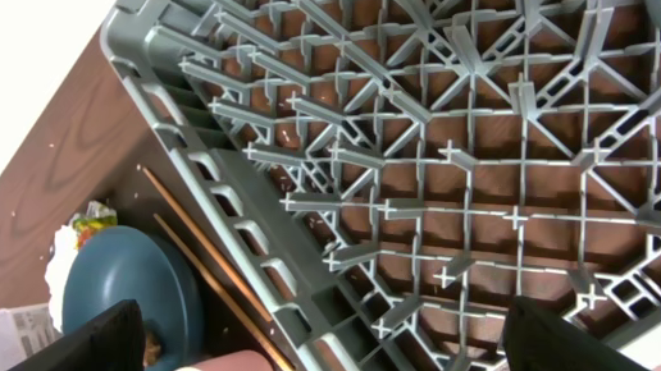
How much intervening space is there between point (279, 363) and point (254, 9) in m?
0.350

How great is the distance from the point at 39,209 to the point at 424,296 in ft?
1.876

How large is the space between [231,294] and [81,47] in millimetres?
410

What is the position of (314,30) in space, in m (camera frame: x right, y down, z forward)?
(-0.015, -0.144, 0.382)

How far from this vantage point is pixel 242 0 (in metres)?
0.423

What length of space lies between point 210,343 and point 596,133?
400 millimetres

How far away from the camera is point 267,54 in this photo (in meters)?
0.390

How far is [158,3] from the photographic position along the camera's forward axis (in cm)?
40.2

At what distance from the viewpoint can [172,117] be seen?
41.2 centimetres

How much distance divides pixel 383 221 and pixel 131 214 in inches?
12.80

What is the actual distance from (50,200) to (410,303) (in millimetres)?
542

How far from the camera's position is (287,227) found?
368 mm

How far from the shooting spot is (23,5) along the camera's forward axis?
0.483 metres

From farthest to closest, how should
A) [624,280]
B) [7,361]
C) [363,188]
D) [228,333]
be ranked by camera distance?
[7,361] > [228,333] > [363,188] > [624,280]

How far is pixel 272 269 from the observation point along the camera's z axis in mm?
338

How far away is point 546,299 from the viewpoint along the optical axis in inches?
11.65

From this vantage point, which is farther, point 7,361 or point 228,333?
point 7,361

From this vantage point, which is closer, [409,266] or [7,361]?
[409,266]

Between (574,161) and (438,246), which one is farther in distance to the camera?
(438,246)

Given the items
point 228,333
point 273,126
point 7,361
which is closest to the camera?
point 273,126

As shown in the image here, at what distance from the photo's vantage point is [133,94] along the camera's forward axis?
0.367m

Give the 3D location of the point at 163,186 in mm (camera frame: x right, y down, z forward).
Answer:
(-193, 1, 479)

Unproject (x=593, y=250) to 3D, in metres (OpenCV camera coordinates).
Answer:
(0.179, 0.044, 0.282)
